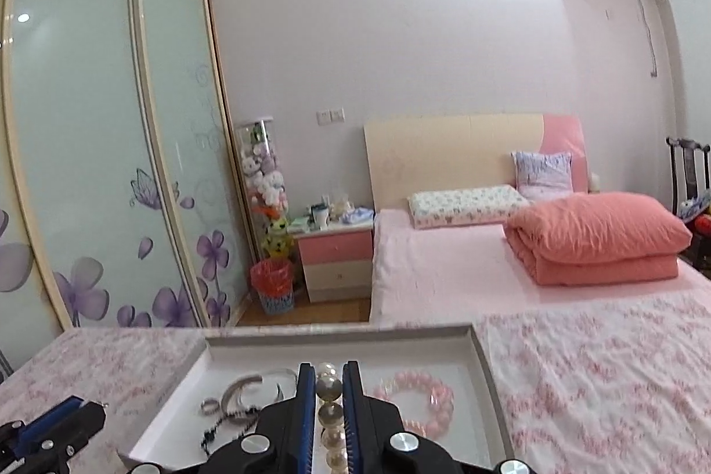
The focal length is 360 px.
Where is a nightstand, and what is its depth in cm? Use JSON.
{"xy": [334, 254], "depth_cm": 211.1}
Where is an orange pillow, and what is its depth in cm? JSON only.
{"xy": [605, 227], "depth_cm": 94.1}
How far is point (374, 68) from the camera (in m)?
1.959
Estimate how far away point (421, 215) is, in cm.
179.9
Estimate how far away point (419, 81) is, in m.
1.948
